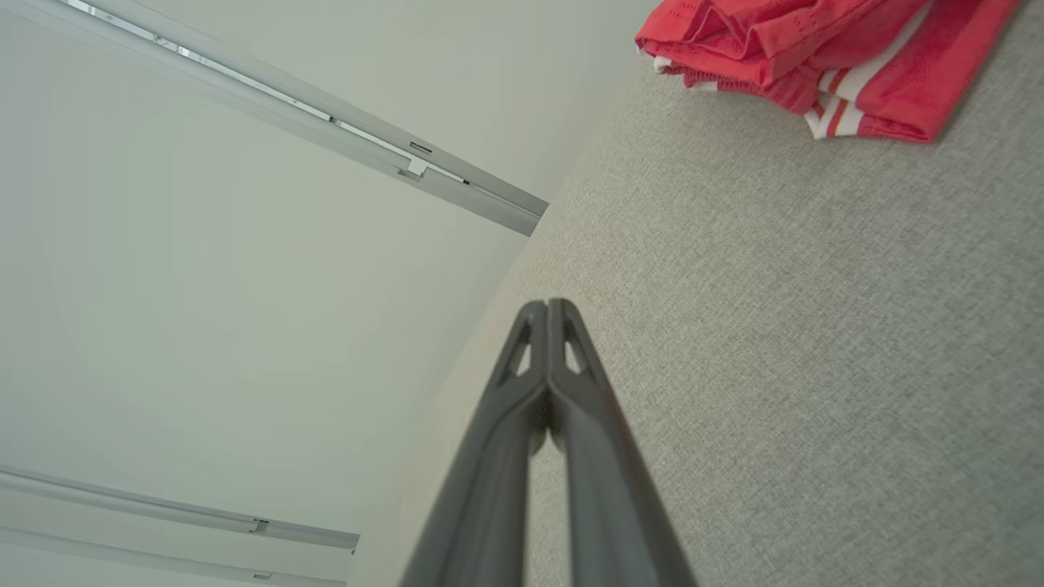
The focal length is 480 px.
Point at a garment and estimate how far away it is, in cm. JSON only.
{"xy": [839, 19], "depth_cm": 15.6}
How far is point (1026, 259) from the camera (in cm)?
13.1
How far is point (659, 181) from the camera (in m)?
0.30
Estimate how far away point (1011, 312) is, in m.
0.13
